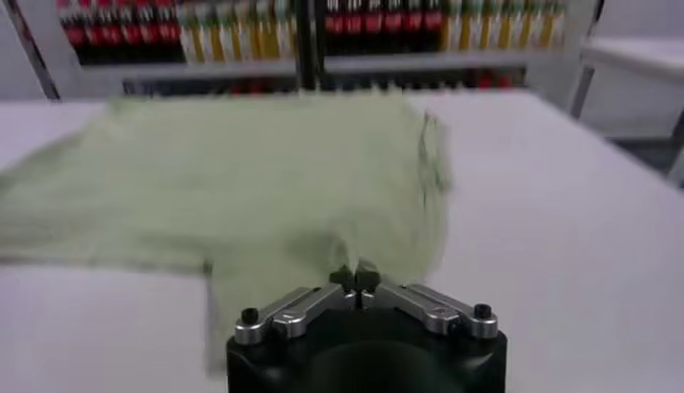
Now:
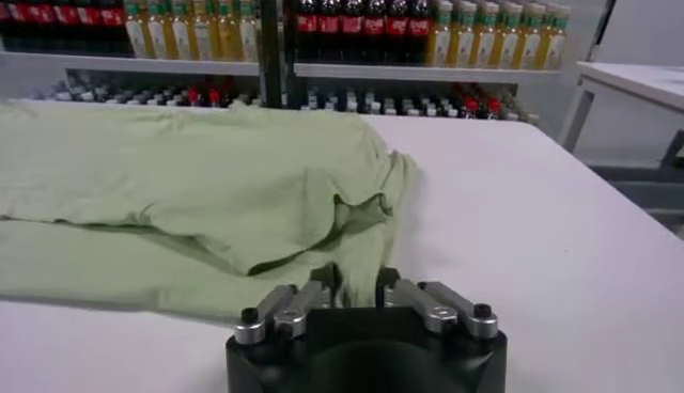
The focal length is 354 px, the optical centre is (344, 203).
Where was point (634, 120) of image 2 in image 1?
[643, 89]
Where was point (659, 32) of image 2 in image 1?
[663, 3]
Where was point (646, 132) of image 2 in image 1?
[656, 101]
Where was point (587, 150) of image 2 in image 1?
[598, 122]
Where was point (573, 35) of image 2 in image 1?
[574, 14]
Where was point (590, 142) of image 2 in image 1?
[601, 114]
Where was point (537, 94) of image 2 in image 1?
[543, 71]
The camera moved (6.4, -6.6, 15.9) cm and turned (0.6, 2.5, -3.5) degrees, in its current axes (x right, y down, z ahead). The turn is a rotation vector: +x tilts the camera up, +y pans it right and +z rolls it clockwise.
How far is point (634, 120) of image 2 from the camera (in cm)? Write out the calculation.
In image 1: (643, 89)
Lens distortion: small
Without the rotation = (643, 89) rotated by (-0.6, -2.5, 3.5) degrees = (623, 114)
Parallax in x = 623 - 634 = -11 px
Pixels from centre = 623 - 344 = 279 px
Depth = (focal length × move right - pixels from centre × move ahead) / parallax = (354 × 6.4 - 279 × 15.9) / (-11) = (2265.6 - 4436.1) / (-11) = -2170.5 / (-11) = 197.3 cm
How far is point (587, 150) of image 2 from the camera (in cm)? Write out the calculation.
In image 1: (598, 122)
Lens distortion: small
Without the rotation = (598, 122) rotated by (-0.6, -2.5, 3.5) degrees = (579, 143)
Parallax in x = 579 - 587 = -8 px, too small to triangulate
Estimated depth ≈ 208.1 cm
